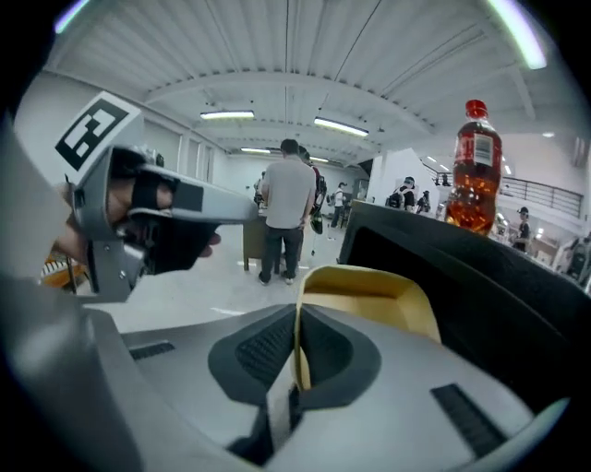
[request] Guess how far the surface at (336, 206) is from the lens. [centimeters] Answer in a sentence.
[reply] Looking through the camera, the surface at (336, 206) is about 429.9 centimeters away.
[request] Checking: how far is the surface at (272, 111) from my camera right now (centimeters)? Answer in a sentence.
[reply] From where the picture was taken, the surface at (272, 111) is about 246.0 centimeters away.
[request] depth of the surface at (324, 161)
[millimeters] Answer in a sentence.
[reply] The range from the camera to the surface at (324, 161) is 4978 millimeters.
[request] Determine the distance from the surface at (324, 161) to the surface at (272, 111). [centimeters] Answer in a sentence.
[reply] Between the surface at (324, 161) and the surface at (272, 111), the distance is 297.5 centimeters.
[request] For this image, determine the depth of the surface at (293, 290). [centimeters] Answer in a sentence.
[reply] In this image, the depth of the surface at (293, 290) is roughly 150.4 centimeters.
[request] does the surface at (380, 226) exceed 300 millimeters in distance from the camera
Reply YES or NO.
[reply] NO
